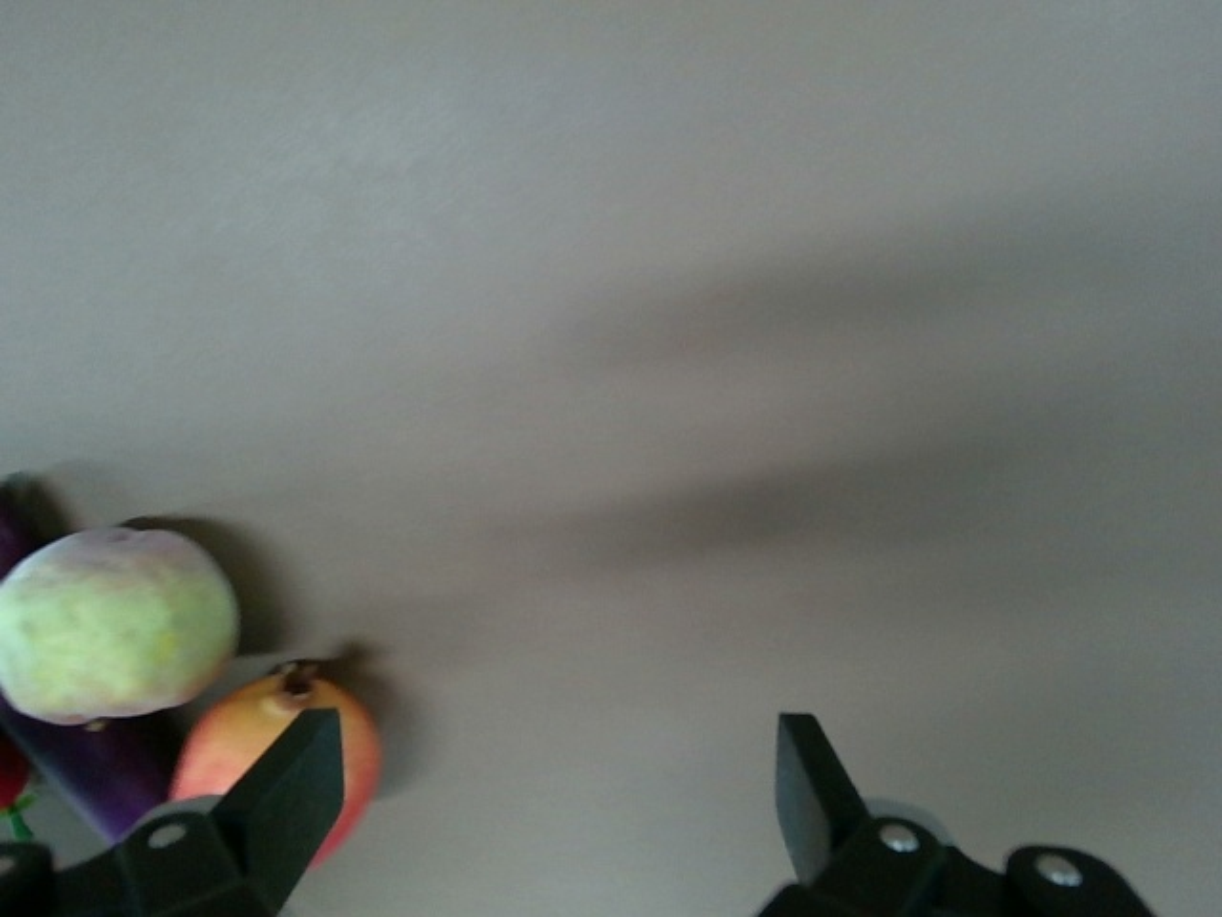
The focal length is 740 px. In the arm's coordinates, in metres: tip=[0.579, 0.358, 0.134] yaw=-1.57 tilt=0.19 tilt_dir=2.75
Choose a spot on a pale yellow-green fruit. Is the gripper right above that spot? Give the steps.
Pale yellow-green fruit: at (117, 616)
Where the gripper would land: (609, 514)
Gap right in the picture ≈ -0.168 m
Gap up in the picture ≈ -0.019 m
Picture right, in the arm's axes = (cos(yaw), sin(yaw)) = (cos(-1.57), sin(-1.57)) = (0.001, -1.000)
Picture up, in the arm's axes = (-sin(yaw), cos(yaw)) = (1.000, 0.001)
Move = gap right × picture right + gap up × picture up = -0.168 × (0.001, -1.000) + (-0.019) × (1.000, 0.001) = (-0.019, 0.168) m
New position = tip + move = (0.579, 0.358) + (-0.019, 0.168) = (0.560, 0.526) m
Distance to move = √((-0.019)² + 0.168²) = 0.169 m
Lined up (within 0.02 m)? 0.169 ≥ 0.02, so no
